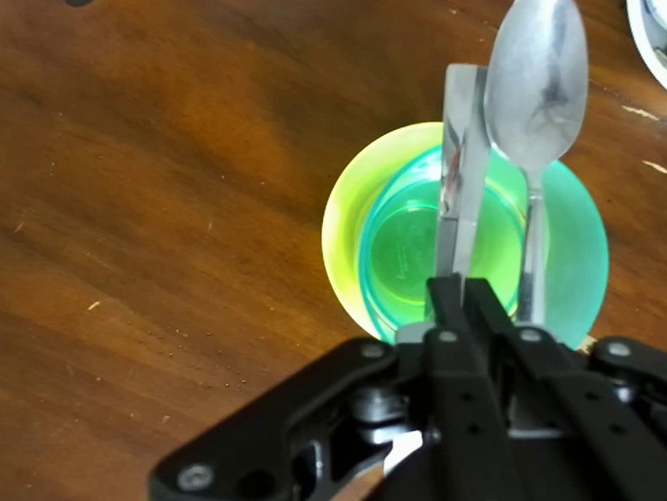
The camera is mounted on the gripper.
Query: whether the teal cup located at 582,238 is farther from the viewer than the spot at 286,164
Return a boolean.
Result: false
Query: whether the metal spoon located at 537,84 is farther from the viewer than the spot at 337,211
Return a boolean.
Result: false
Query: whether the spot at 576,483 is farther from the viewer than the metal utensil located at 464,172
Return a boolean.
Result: false
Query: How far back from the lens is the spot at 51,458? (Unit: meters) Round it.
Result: It's about 0.32 m away.
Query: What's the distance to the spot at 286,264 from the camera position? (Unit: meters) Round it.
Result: 0.32 m or so.
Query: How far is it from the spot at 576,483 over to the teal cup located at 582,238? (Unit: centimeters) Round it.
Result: It's about 12 cm.
